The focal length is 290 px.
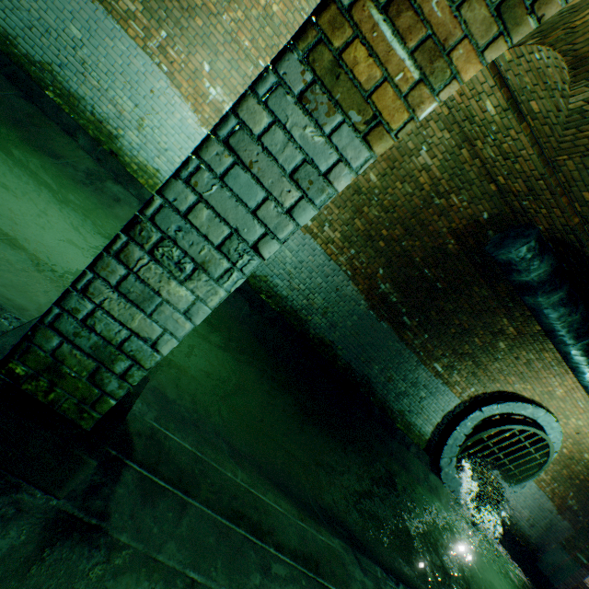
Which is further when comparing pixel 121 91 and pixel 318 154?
pixel 121 91

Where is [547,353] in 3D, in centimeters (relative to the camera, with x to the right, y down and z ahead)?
(568, 134, 662)

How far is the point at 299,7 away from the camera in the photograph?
4340 millimetres

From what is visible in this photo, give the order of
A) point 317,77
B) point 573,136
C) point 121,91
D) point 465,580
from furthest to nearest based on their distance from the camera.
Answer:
point 465,580, point 121,91, point 573,136, point 317,77

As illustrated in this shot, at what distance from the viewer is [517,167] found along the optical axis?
12.7 feet

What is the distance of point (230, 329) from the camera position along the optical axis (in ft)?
17.0

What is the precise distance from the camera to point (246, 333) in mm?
5535

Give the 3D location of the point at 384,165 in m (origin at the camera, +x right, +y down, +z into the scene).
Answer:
(1.63, -2.35, 5.35)

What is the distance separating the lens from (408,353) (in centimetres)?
718

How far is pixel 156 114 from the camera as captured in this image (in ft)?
17.0

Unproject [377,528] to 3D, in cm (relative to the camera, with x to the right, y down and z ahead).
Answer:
(111, 311, 391)

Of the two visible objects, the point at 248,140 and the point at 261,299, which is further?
the point at 261,299

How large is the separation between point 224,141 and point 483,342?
7895 mm

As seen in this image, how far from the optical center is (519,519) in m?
9.39

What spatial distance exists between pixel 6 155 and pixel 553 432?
12.7 m

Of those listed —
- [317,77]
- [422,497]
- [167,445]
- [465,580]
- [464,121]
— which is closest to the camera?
[317,77]

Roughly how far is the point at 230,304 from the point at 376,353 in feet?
12.2

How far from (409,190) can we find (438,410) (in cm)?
576

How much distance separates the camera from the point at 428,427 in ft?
25.9

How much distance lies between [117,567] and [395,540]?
425cm

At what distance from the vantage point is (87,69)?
4898 mm

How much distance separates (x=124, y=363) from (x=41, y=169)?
4.51 m
